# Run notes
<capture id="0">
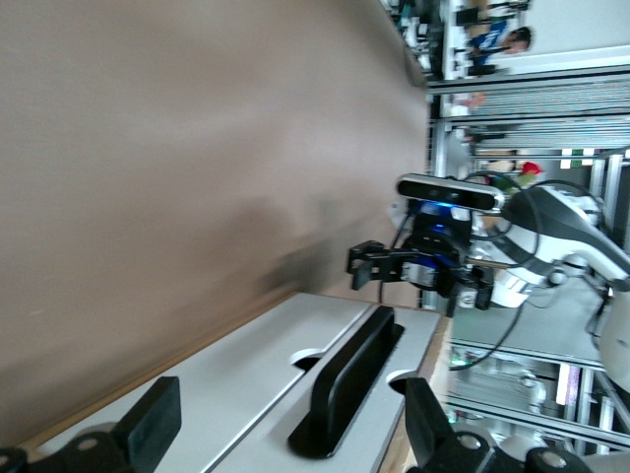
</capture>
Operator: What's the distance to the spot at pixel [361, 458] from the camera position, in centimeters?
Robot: 21.0 cm
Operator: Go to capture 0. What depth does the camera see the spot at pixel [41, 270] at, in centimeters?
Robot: 22.8 cm
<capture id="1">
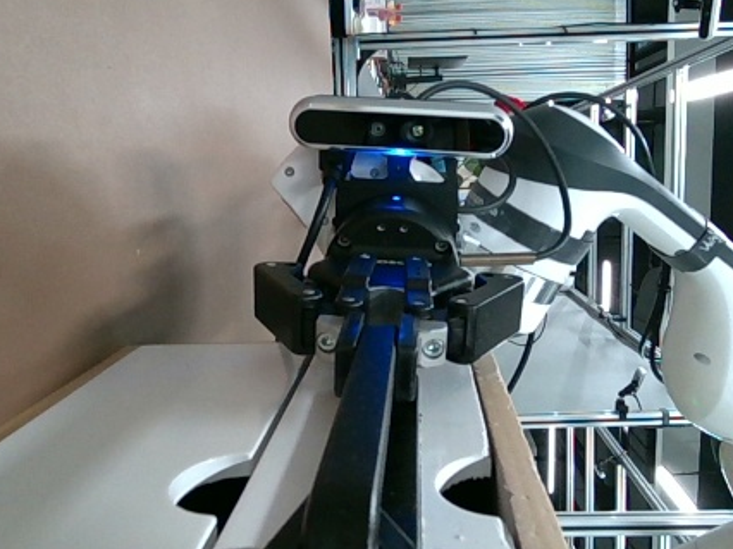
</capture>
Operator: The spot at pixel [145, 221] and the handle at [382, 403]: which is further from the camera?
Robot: the spot at pixel [145, 221]
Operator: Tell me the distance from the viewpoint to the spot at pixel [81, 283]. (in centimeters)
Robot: 35.0 cm
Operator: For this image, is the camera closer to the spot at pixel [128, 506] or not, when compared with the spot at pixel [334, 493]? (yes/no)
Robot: no
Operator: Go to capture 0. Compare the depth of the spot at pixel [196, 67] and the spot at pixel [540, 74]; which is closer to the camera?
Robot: the spot at pixel [196, 67]
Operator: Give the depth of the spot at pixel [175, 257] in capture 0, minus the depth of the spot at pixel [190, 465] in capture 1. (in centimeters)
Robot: 9.2 cm
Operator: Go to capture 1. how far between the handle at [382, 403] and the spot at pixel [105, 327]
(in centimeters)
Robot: 25.1 cm
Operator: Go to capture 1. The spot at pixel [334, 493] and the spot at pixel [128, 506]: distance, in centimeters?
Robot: 10.7 cm
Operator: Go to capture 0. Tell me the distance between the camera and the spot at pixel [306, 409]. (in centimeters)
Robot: 25.9 cm
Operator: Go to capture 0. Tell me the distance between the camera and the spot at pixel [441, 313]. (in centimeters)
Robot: 43.4 cm
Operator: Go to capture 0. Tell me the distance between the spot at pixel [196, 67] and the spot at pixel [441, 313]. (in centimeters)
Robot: 35.5 cm
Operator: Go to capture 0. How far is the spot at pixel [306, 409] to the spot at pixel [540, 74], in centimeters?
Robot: 134.8 cm
